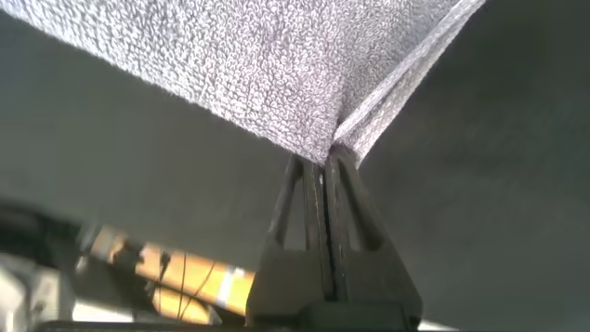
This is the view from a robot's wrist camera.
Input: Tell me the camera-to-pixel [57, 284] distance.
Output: 272 mm
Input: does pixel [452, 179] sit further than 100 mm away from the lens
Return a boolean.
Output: true
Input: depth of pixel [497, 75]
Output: 127 mm
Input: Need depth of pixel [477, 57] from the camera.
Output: 123 mm
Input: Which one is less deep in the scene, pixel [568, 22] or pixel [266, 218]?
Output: pixel [568, 22]
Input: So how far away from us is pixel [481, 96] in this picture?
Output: 133 mm
